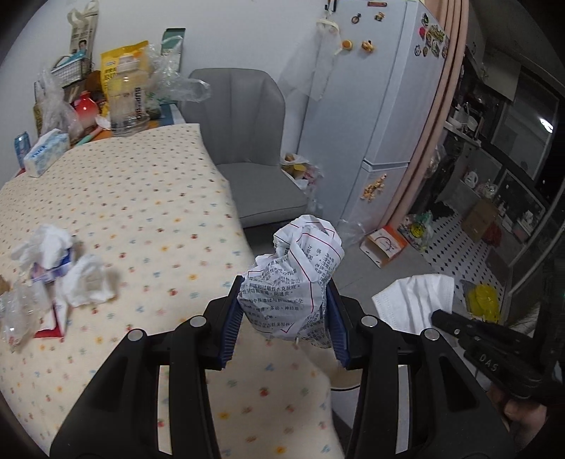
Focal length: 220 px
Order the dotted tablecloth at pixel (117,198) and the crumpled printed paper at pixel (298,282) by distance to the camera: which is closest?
the crumpled printed paper
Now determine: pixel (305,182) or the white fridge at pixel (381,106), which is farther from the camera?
pixel (305,182)
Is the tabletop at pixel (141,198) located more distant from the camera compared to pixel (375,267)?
no
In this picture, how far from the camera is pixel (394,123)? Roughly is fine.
80 centimeters
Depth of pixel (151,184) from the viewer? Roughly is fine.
30 centimeters
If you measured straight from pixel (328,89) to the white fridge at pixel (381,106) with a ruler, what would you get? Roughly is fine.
33 centimeters
